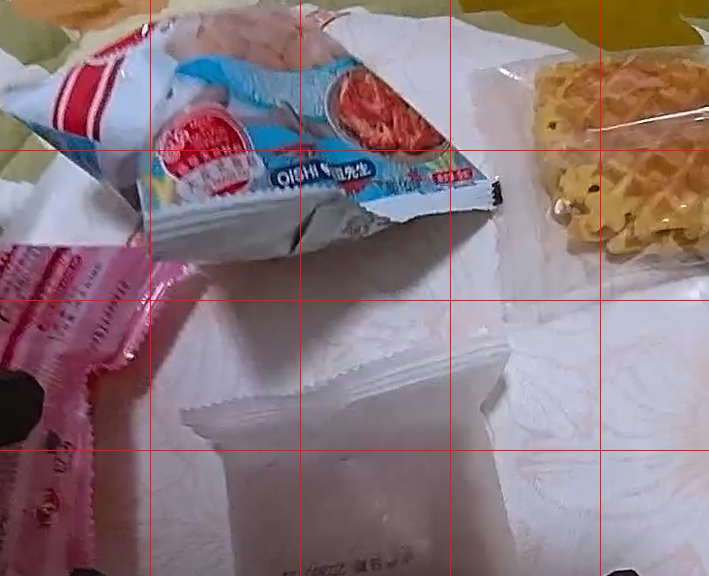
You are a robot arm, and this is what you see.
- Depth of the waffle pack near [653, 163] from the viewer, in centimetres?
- Looks like 16 centimetres.
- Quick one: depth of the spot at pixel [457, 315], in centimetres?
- Approximately 17 centimetres.
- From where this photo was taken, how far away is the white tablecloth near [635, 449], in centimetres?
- Estimated at 14 centimetres.
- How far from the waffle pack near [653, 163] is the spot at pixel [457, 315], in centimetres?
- approx 8 centimetres
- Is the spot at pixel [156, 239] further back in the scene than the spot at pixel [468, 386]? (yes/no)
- no
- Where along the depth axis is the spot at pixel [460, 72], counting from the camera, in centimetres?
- Its depth is about 22 centimetres.
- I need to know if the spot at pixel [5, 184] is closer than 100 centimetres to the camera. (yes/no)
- yes
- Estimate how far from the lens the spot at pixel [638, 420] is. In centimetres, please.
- 14 centimetres, roughly.
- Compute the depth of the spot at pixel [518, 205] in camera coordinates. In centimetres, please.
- The spot at pixel [518, 205] sits about 18 centimetres away.
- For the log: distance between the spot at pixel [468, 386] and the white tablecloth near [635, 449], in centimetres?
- Approximately 5 centimetres.
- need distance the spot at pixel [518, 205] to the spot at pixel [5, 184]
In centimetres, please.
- roughly 51 centimetres
